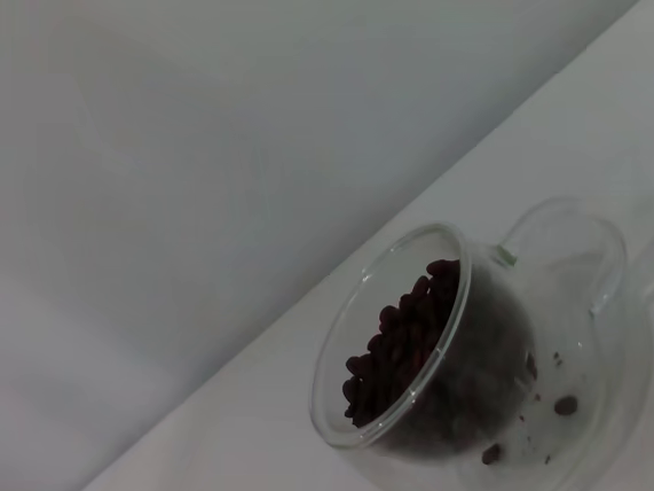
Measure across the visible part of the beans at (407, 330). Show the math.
Real size ≈ 6.7 cm
Edge pixels: (348, 416), (456, 259)
Size in the image = sqrt((456 - 348)^2 + (416 - 259)^2) = 191 px
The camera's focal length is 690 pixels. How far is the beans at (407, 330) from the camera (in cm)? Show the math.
Depth = focal length * real size / size in the image = 690 * 6.7 / 191 = 24.2 cm
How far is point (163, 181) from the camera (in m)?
0.484
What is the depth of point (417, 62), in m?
0.419
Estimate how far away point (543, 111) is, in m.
0.374
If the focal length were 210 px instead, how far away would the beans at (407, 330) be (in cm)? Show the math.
Depth = focal length * real size / size in the image = 210 * 6.7 / 191 = 7.4 cm
